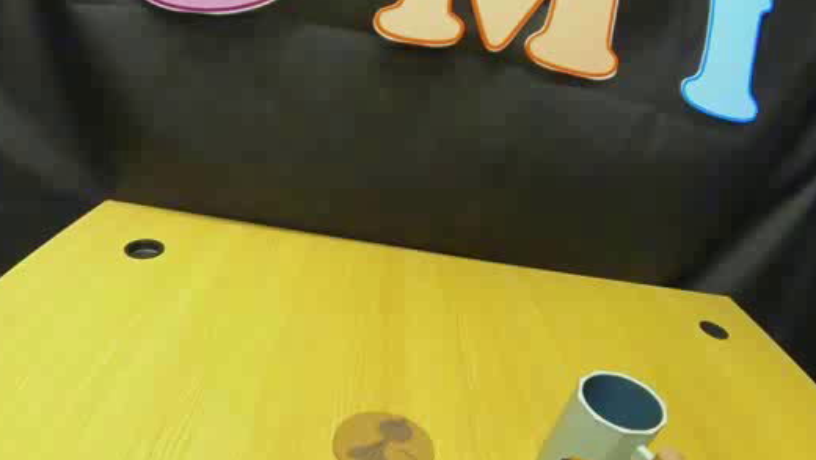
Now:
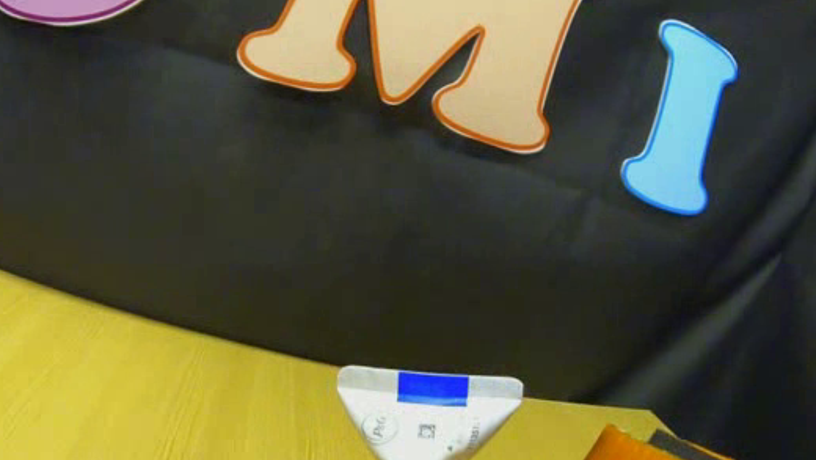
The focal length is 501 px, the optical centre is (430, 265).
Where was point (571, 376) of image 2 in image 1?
[659, 261]
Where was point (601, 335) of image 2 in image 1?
[680, 227]
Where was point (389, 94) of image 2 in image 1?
[492, 44]
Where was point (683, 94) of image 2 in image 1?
[727, 24]
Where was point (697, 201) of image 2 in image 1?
[750, 111]
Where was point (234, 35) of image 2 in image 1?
[367, 10]
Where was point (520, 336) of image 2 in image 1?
[612, 229]
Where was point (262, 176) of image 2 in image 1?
[401, 114]
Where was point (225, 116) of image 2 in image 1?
[363, 70]
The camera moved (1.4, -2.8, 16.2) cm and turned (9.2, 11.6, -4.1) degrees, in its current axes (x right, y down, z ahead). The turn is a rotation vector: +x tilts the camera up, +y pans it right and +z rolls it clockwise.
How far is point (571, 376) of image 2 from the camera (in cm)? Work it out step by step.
In image 1: (659, 261)
Lens distortion: too large to triangulate
Estimated depth ≈ 67.9 cm
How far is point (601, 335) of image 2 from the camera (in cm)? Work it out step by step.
In image 1: (680, 227)
Lens distortion: too large to triangulate
Estimated depth ≈ 65.9 cm
